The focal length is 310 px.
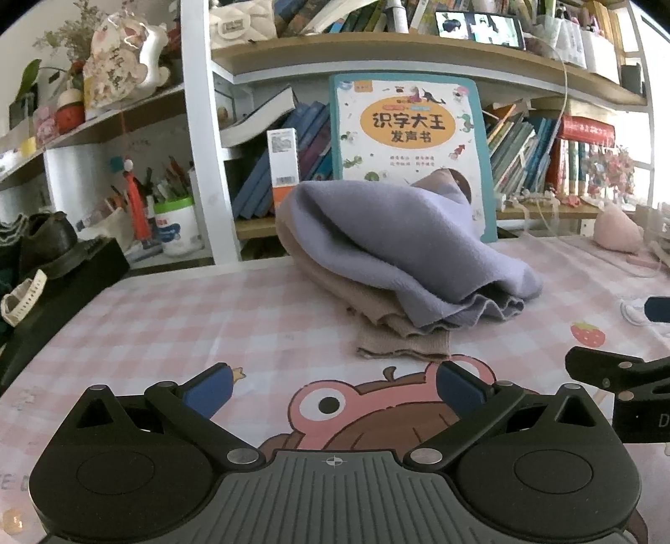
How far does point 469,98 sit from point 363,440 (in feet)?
1.662

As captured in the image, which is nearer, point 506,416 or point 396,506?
point 396,506

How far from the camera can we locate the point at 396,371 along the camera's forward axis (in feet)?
0.705

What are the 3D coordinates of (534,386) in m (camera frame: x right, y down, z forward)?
(0.138, 0.067, 0.178)

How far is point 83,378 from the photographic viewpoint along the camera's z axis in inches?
8.55

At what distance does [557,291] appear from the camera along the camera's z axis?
28.6 cm

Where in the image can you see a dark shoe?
[45, 242]

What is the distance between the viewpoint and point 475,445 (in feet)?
0.206

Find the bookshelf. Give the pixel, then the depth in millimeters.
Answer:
(377, 55), 417 millimeters

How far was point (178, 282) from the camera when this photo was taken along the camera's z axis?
0.411 metres

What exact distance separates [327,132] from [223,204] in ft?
0.674

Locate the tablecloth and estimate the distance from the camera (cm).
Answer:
[188,317], 31.3 cm

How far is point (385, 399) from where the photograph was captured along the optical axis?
19.3cm

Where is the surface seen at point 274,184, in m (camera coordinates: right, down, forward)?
(-0.092, -0.157, 0.447)

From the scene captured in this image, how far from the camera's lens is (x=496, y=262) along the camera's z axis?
231mm

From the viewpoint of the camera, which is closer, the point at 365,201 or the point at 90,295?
the point at 365,201

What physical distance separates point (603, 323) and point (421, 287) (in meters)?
0.198

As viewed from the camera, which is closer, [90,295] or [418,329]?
[418,329]

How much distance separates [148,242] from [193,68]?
35.6 cm

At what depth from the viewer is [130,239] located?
54.8cm
